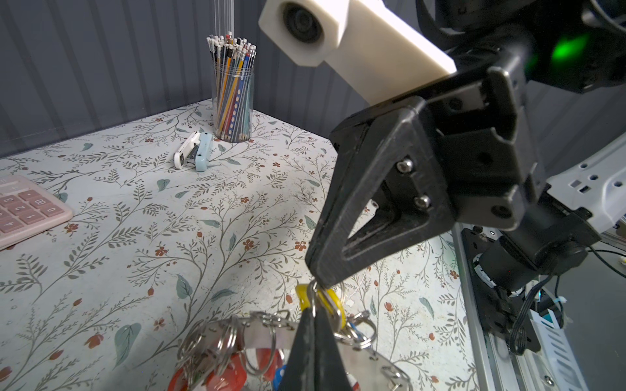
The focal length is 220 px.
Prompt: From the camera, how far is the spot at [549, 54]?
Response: About 0.141m.

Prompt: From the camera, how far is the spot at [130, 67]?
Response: About 0.469m.

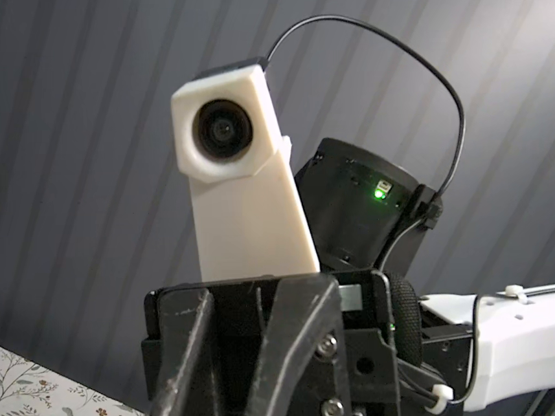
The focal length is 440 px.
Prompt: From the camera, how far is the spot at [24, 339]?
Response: About 0.618m.

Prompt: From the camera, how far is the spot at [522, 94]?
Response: About 0.647m.

